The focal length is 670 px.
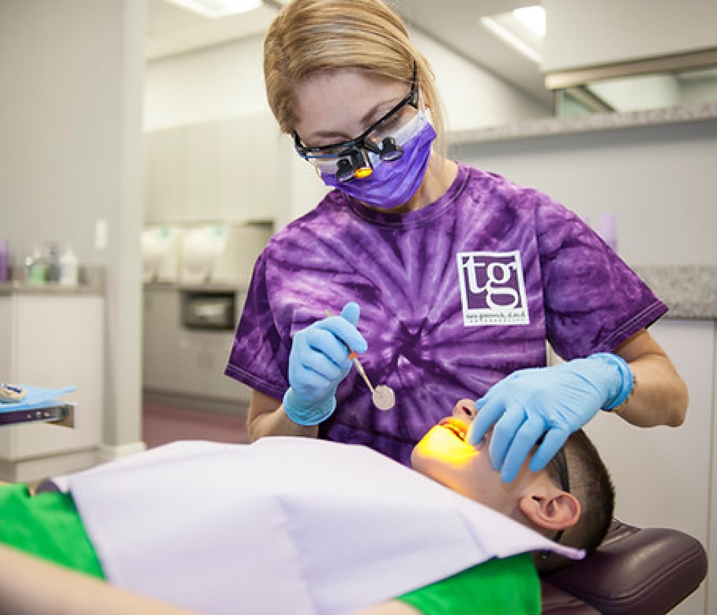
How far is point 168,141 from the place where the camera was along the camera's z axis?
5.58m

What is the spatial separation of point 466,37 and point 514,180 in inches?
92.9

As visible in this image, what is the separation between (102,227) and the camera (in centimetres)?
346

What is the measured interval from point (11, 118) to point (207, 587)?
3.96 m

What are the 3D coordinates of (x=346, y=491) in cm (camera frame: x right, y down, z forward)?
(-1, 21, 78)

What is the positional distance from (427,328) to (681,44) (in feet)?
7.04

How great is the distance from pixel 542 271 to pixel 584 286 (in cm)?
8

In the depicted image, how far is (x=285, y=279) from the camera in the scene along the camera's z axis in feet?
3.92

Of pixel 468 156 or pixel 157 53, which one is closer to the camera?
pixel 468 156

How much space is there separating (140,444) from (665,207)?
274 centimetres

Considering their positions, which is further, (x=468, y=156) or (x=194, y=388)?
(x=194, y=388)

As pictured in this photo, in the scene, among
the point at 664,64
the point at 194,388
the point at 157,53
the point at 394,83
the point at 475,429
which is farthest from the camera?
the point at 157,53

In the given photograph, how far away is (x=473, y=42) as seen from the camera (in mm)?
4672

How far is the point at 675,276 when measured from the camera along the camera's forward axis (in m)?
1.64

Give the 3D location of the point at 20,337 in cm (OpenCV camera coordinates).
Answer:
(-156, 14, 312)

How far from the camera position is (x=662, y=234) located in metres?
2.36

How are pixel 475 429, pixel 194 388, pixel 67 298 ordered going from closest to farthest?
1. pixel 475 429
2. pixel 67 298
3. pixel 194 388

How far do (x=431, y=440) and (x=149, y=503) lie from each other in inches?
16.4

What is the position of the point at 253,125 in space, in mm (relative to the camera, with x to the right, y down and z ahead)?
(-789, -1372, 5074)

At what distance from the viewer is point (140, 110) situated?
3469 millimetres

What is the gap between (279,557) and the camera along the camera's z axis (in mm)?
714

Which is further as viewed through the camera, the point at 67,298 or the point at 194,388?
the point at 194,388

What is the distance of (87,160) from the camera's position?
11.6 feet
